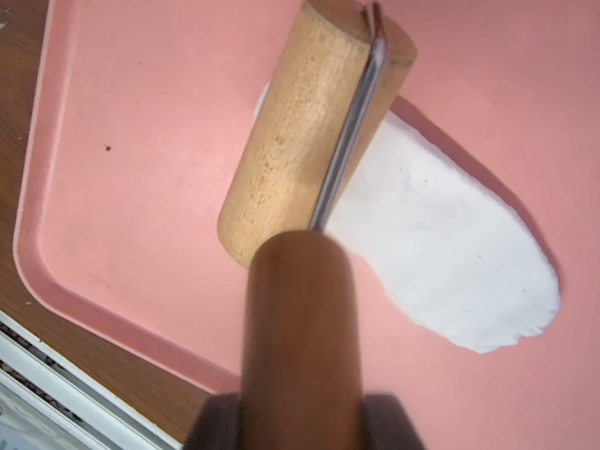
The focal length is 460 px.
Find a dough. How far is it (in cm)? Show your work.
Position in the image: (454, 253)
Edges: (397, 306), (490, 192)
Size in pixels = √((490 − 397)² + (306 − 192)²) = 147 px
Physical size ≈ 7.4 cm
Depth = focal length × physical size ÷ size in pixels = 460 × 7.4 ÷ 147 = 23.2 cm
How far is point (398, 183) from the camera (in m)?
0.227
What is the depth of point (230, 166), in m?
0.251
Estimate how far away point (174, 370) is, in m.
0.288
